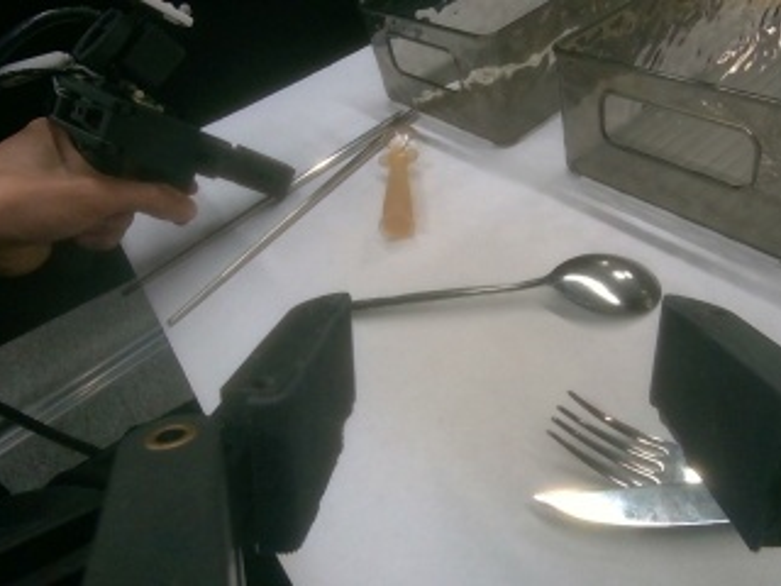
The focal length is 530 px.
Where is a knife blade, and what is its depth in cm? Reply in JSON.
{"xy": [662, 506], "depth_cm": 17.8}
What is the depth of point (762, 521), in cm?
7.1
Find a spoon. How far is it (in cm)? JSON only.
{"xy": [601, 282], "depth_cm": 25.3}
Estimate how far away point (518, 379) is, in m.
0.23
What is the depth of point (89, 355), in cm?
125.3
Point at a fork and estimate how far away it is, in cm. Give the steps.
Location: (633, 457)
Endpoints: (610, 480), (635, 430)
Size in the image = √((635 - 610)² + (480 - 430)²) = 56 px
Actual size ≈ 2.2 cm
Depth = focal length × actual size / size in the image = 530 × 2.2 / 56 = 20.8 cm
